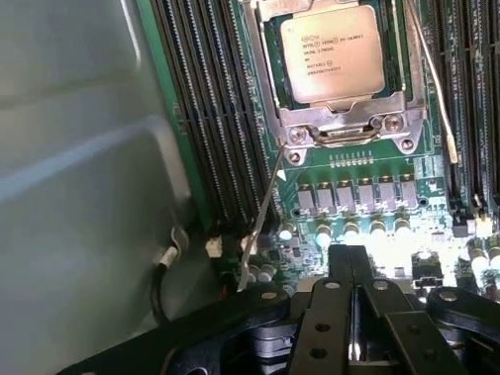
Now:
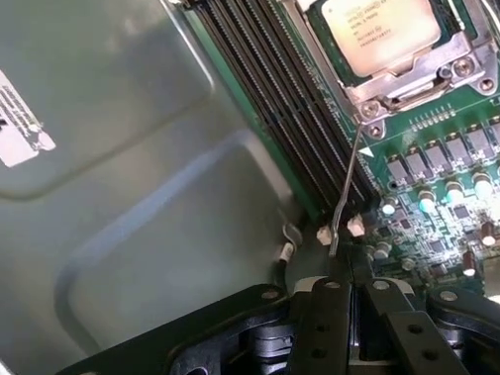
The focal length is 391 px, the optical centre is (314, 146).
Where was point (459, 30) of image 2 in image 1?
[400, 89]
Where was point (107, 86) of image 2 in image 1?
[16, 25]
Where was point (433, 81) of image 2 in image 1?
[363, 127]
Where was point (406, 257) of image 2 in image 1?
[287, 284]
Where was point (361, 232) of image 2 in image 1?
[253, 251]
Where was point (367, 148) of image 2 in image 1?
[282, 171]
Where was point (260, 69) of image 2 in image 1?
[197, 61]
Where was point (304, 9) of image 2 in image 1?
[264, 19]
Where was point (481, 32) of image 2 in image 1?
[416, 97]
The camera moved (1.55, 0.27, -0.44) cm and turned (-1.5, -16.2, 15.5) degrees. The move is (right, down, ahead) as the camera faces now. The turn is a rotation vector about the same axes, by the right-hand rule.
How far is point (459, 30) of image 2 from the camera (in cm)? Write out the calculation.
Match in image 1: (400, 89)
Lens distortion: small
Corrected for the turn = (400, 89) rotated by (1.5, 16.2, -15.5) degrees = (503, 33)
Parallax in x = 503 - 459 = 44 px
Pixels from centre = 503 - 314 = 189 px
Depth = (focal length * move right - pixels from centre * move ahead) / parallax = (391 * 1.55 - 189 * (-0.44)) / 44 = (606.05 - (-83.16)) / 44 = 689.21 / 44 = 15.7 cm
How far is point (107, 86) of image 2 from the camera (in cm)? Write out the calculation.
Match in image 1: (16, 25)
Lens distortion: small
Corrected for the turn = (16, 25) rotated by (1.5, 16.2, -15.5) degrees = (143, 92)
Parallax in x = 143 - 107 = 36 px
Pixels from centre = 143 - 314 = -171 px
Depth = (focal length * move right - pixels from centre * move ahead) / parallax = (391 * 1.55 - (-171) * (-0.44)) / 36 = (606.05 - 75.24) / 36 = 530.81 / 36 = 14.7 cm
